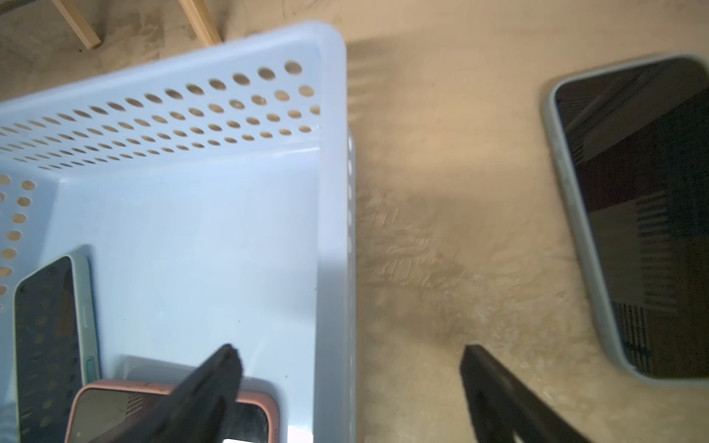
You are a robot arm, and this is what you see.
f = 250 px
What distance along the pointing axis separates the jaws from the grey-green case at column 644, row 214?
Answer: Estimated 53 millimetres.
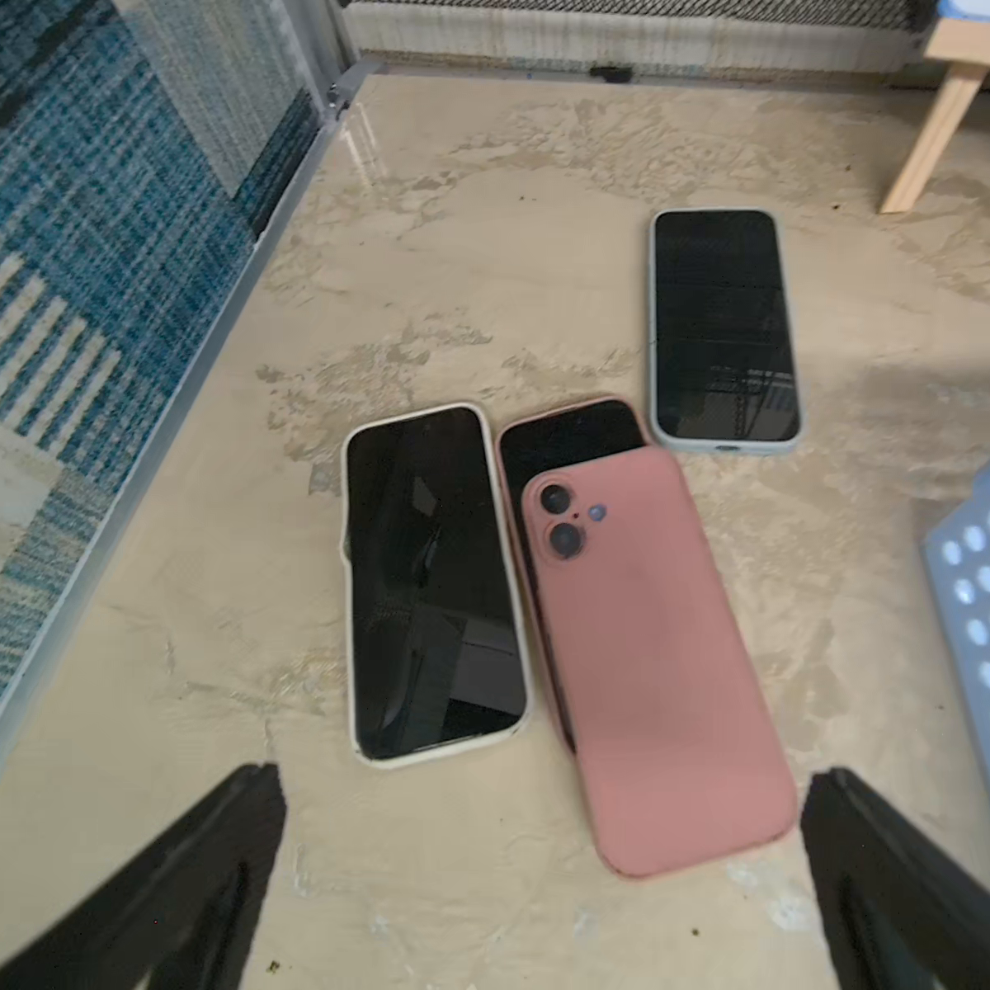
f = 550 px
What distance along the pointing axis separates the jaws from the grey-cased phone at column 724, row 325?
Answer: Estimated 228 millimetres.
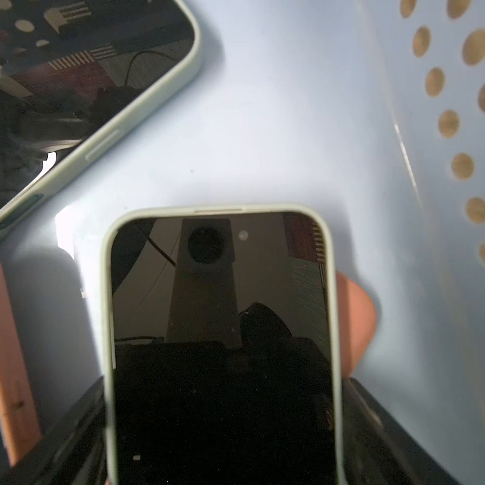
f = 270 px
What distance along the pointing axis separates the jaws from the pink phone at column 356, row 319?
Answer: Estimated 10 millimetres.
